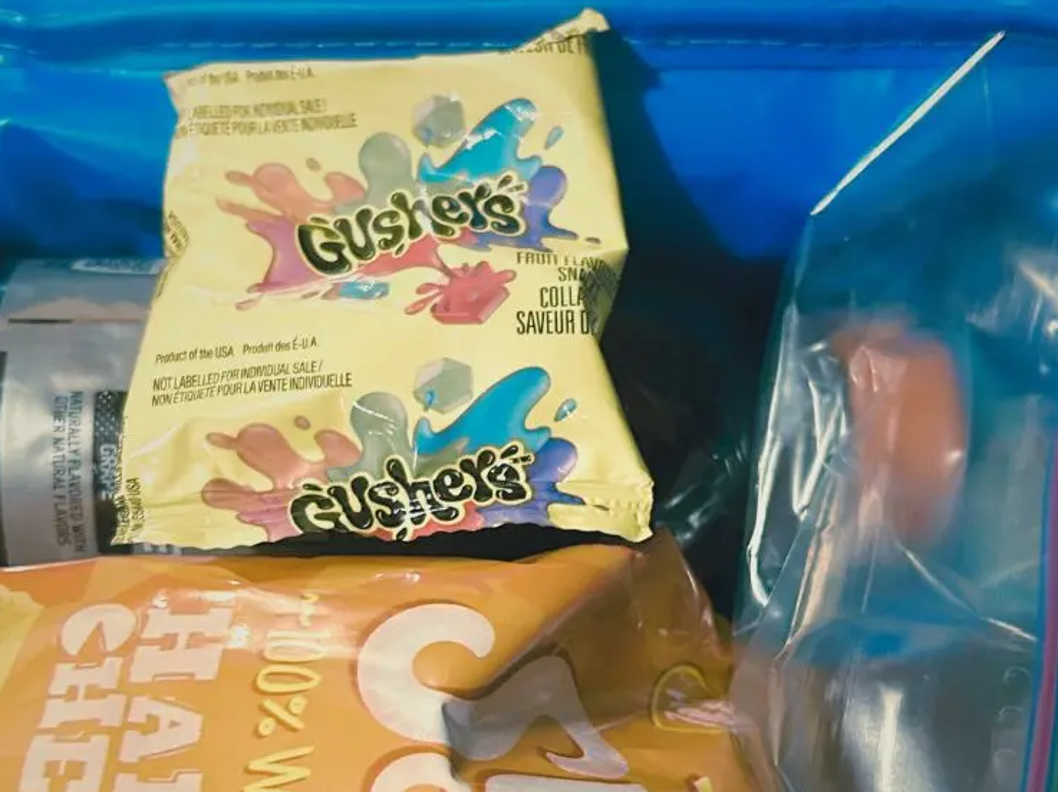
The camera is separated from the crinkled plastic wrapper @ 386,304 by 34.5 centimetres.
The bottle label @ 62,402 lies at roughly 36.4 centimetres from the camera.
